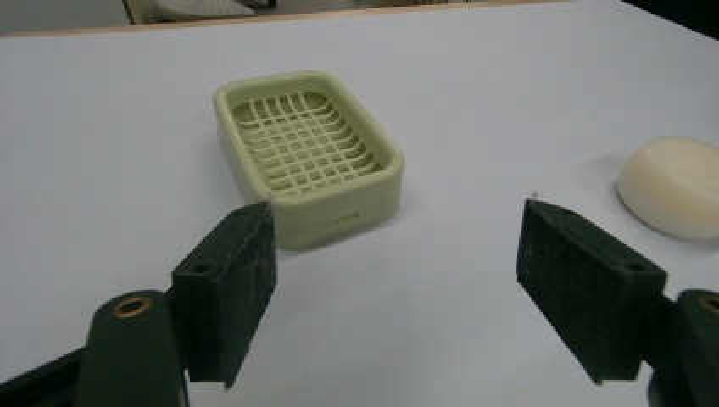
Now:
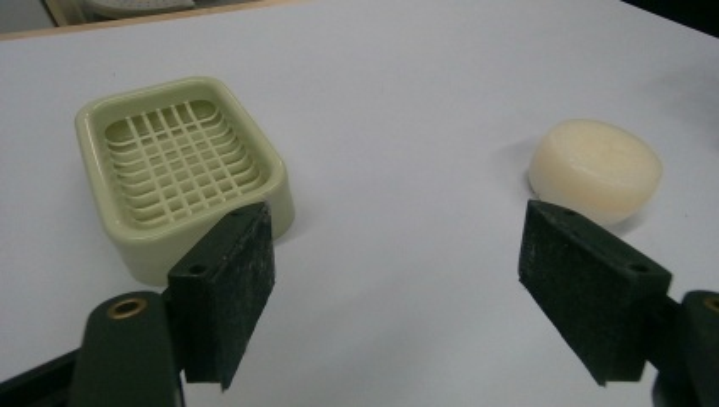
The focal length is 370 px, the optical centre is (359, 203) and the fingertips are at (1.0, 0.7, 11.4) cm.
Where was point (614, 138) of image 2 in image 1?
[712, 154]
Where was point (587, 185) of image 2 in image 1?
[686, 197]
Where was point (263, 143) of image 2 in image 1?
[380, 132]
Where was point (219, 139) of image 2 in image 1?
[331, 127]
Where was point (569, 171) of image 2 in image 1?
[667, 183]
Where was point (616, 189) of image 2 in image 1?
[717, 203]
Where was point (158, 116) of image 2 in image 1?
[276, 102]
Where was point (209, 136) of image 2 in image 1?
[322, 124]
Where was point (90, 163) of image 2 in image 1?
[232, 135]
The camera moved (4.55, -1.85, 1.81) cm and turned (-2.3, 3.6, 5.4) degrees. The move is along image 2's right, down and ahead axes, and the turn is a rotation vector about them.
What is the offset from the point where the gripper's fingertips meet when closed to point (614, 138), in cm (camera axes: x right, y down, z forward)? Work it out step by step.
Same point in image 1: (712, 154)
Lens distortion: small
Without the rotation = (712, 154) rotated by (2.3, -3.6, -5.4) degrees = (666, 111)
Parallax in x = 666 − 614 = 52 px
Pixels from centre = 666 − 359 = 307 px
Depth = (focal length × move right − pixels from centre × move ahead) / parallax = (370 × 4.55 − 307 × 1.81) / 52 = (1683.5 − 555.67) / 52 = 1127.83 / 52 = 21.7 cm
Right of the camera ≈ 15.1 cm
Down from the camera ≈ -3.9 cm
From the fingertips = (right, down, depth) − fingertips = (15.1, -3.9, 21.7) − (1.0, 0.7, 11.4) = (14.1, -4.6, 10.3) cm
Between the fingers? no
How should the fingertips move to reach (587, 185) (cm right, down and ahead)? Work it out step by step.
Same point in image 1: (686, 197)
Lens distortion: small
Without the rotation = (686, 197) rotated by (2.3, -3.6, -5.4) degrees = (645, 155)
Parallax in x = 645 − 587 = 58 px
Pixels from centre = 645 − 359 = 286 px
Depth = (focal length × move right − pixels from centre × move ahead) / parallax = (370 × 4.55 − 286 × 1.81) / 58 = (1683.5 − 517.66) / 58 = 1165.84 / 58 = 20.1 cm
Right of the camera ≈ 12.6 cm
Down from the camera ≈ -1.0 cm
From the fingertips = (right, down, depth) − fingertips = (12.6, -1.0, 20.1) − (1.0, 0.7, 11.4) = (11.6, -1.7, 8.7) cm
Between the fingers? no
